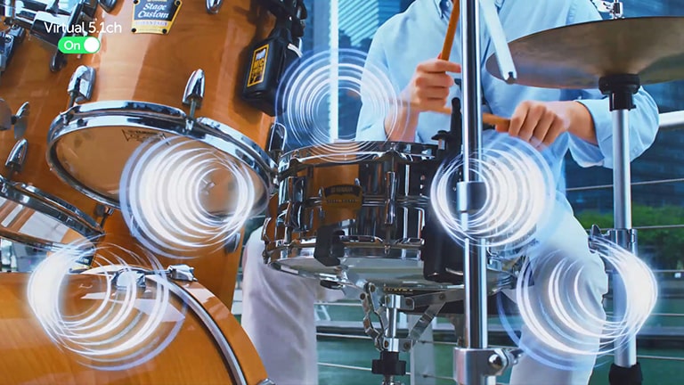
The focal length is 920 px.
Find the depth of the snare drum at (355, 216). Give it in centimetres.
It's about 131.7 centimetres away.
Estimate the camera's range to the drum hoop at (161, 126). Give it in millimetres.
1335 millimetres from the camera.
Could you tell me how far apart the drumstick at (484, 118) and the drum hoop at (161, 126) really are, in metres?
The distance is about 0.480 metres.
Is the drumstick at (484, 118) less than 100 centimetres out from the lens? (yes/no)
No.
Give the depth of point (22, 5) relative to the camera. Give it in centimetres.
It's 156.4 centimetres away.
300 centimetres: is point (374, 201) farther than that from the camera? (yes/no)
No.
